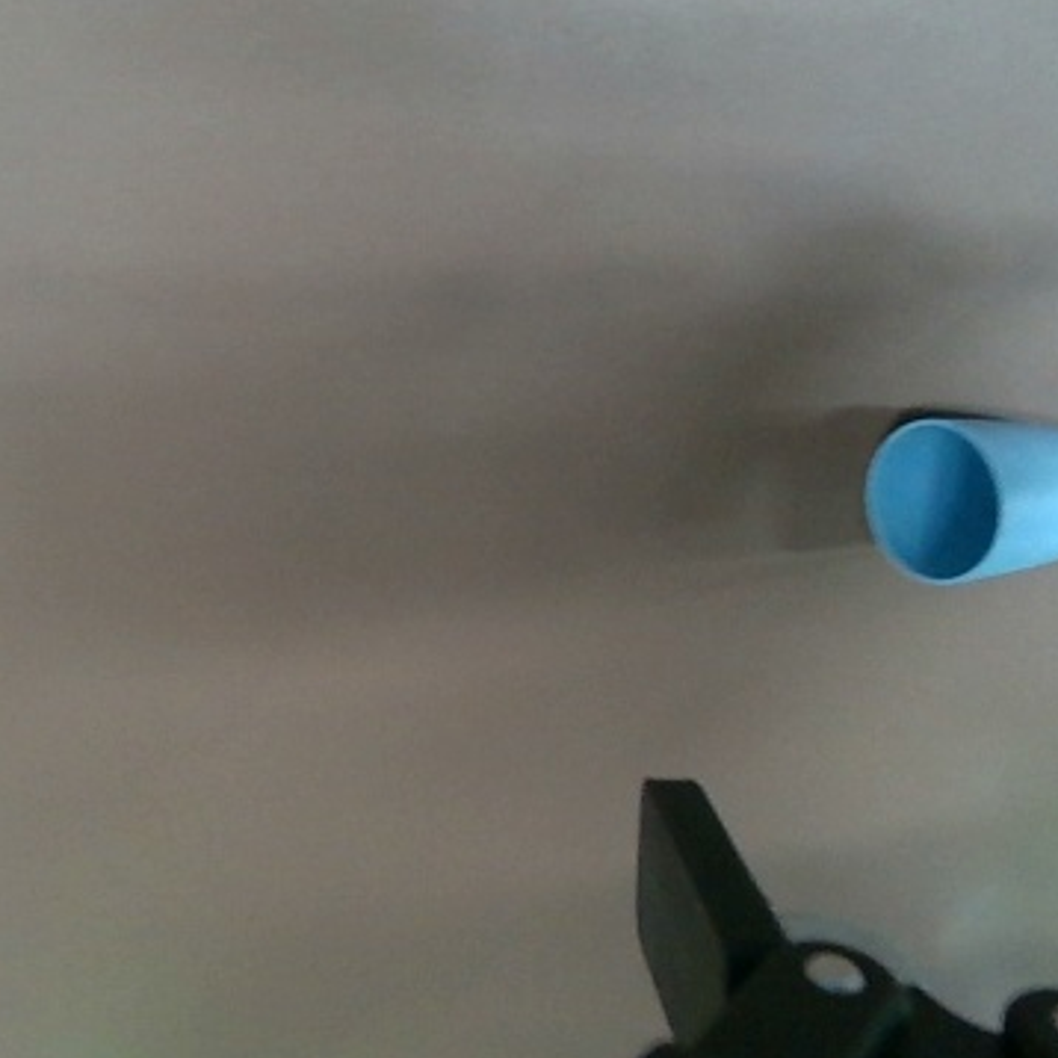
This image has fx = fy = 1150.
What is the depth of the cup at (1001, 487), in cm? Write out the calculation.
Physical size: about 7.1 cm
Edge pixels: (1001, 421), (1001, 574)
Size in pixels = 574 - 421 = 153 px
Distance from the camera = focal length * physical size / size in pixels = 1150 * 7.1 / 153 = 53.4 cm
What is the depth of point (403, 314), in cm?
46.9
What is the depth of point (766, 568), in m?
0.576
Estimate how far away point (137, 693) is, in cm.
50.1
